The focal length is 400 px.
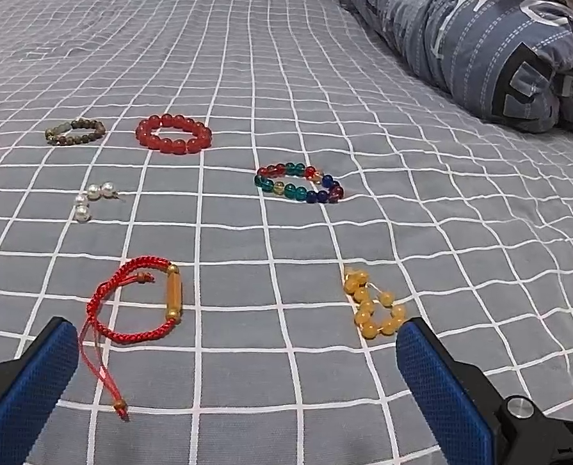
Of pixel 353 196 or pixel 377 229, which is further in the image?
pixel 353 196

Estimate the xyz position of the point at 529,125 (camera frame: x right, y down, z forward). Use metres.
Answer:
(0.383, -0.159, 0.512)

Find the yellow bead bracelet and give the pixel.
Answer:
(372, 306)

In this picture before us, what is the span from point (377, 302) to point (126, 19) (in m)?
0.90

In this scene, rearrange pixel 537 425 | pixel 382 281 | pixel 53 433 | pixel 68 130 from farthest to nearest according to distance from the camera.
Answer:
pixel 68 130, pixel 382 281, pixel 53 433, pixel 537 425

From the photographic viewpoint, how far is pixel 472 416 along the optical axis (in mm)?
72

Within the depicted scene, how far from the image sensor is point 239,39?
0.74m

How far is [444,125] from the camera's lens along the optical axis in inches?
18.24

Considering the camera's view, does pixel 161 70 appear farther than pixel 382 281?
Yes

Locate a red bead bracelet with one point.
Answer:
[174,133]

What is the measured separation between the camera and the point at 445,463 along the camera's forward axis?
0.534 feet

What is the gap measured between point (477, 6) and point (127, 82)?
1.785ft

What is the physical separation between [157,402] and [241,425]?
0.136ft

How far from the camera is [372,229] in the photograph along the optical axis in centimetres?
30.2

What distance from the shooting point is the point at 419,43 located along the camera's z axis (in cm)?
63.8

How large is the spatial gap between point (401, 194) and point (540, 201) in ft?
0.57

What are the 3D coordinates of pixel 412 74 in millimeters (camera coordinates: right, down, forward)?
(262, -313, 724)

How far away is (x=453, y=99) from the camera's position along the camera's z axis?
0.62m

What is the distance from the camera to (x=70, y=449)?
142 mm
